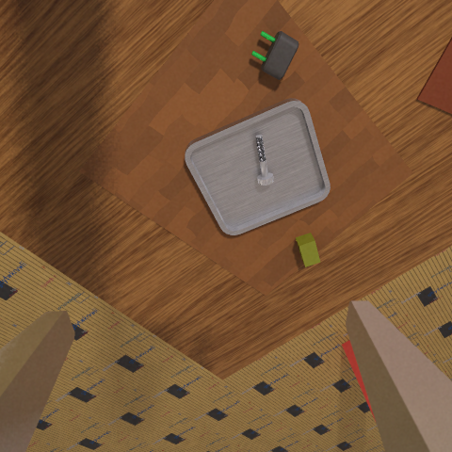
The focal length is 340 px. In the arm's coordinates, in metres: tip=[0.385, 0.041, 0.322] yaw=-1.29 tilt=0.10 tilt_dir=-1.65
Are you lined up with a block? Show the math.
Block: pixel (308, 250)
Spot straight below the gripper: (200, 106)
Error right in the picture ≈ 0.130 m
Error up in the picture ≈ -0.189 m
Picture right, in the arm's axes = (cos(yaw), sin(yaw)) = (cos(-1.29), sin(-1.29)) = (0.277, -0.961)
Picture up, in the arm's axes = (-sin(yaw), cos(yaw)) = (0.961, 0.277)
Move = error right × picture right + error up × picture up = 0.130 × (0.277, -0.961) + (-0.189) × (0.961, 0.277) = (-0.146, -0.177) m
Target = tip + move = (0.385, 0.041) + (-0.146, -0.177) = (0.239, -0.136) m
Length of the move = √((-0.146)² + (-0.177)²) = 0.229 m
Lined up (within 0.02 m)? 0.229 ≥ 0.02, so no
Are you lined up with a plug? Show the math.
Plug: pixel (278, 54)
Spot straight below the gripper: (200, 106)
Error right in the picture ≈ 0.079 m
Error up in the picture ≈ 0.051 m
Picture right, in the arm's axes = (cos(yaw), sin(yaw)) = (cos(-1.29), sin(-1.29)) = (0.277, -0.961)
Picture up, in the arm's axes = (-sin(yaw), cos(yaw)) = (0.961, 0.277)
Move = error right × picture right + error up × picture up = 0.079 × (0.277, -0.961) + 0.051 × (0.961, 0.277) = (0.071, -0.062) m
Target = tip + move = (0.385, 0.041) + (0.071, -0.062) = (0.456, -0.021) m
Length of the move = √(0.071² + (-0.062)²) = 0.094 m
Lined up (within 0.02 m)? 0.094 ≥ 0.02, so no
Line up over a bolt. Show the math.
Bolt: pixel (265, 174)
Spot straight below the gripper: (200, 106)
Error right in the picture ≈ 0.069 m
Error up in the picture ≈ -0.076 m
Picture right, in the arm's axes = (cos(yaw), sin(yaw)) = (cos(-1.29), sin(-1.29)) = (0.277, -0.961)
Picture up, in the arm's axes = (-sin(yaw), cos(yaw)) = (0.961, 0.277)
Move = error right × picture right + error up × picture up = 0.069 × (0.277, -0.961) + (-0.076) × (0.961, 0.277) = (-0.054, -0.087) m
Target = tip + move = (0.385, 0.041) + (-0.054, -0.087) = (0.331, -0.046) m
Length of the move = √((-0.054)² + (-0.087)²) = 0.102 m
Lined up already (within 0.02 m)? 0.102 ≥ 0.02, so no
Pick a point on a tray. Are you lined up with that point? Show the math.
Tray: pixel (238, 167)
Spot straight below the gripper: (200, 106)
Error right in the picture ≈ 0.039 m
Error up in the picture ≈ -0.071 m
Picture right, in the arm's axes = (cos(yaw), sin(yaw)) = (cos(-1.29), sin(-1.29)) = (0.277, -0.961)
Picture up, in the arm's axes = (-sin(yaw), cos(yaw)) = (0.961, 0.277)
Move = error right × picture right + error up × picture up = 0.039 × (0.277, -0.961) + (-0.071) × (0.961, 0.277) = (-0.057, -0.057) m
Target = tip + move = (0.385, 0.041) + (-0.057, -0.057) = (0.328, -0.016) m
Length of the move = √((-0.057)² + (-0.057)²) = 0.081 m
Lined up (within 0.02 m)? 0.081 ≥ 0.02, so no
